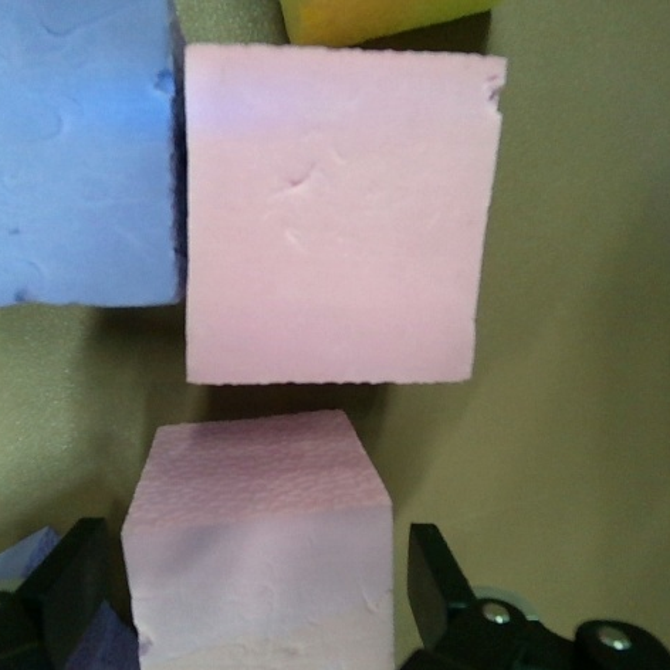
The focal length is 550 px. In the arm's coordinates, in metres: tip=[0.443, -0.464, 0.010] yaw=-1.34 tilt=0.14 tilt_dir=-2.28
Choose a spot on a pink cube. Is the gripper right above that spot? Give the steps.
Pink cube: pixel (260, 568)
Where the gripper would land: (258, 554)
Gap right in the picture ≈ 0.000 m
Gap up in the picture ≈ 0.023 m, after correcting for the viewing angle (in raw pixels, the point is below the landing spot)
Picture right, in the arm's axes = (cos(yaw), sin(yaw)) = (cos(-1.34), sin(-1.34)) = (0.229, -0.973)
Picture up, in the arm's axes = (-sin(yaw), cos(yaw)) = (0.973, 0.229)
Move = gap right × picture right + gap up × picture up = 0.000 × (0.229, -0.973) + 0.023 × (0.973, 0.229) = (0.022, 0.005) m
Target = tip + move = (0.443, -0.464) + (0.022, 0.005) = (0.465, -0.459) m
Length of the move = √(0.022² + 0.005²) = 0.023 m
Lined up (within 0.02 m)? 0.023 ≥ 0.02, so no
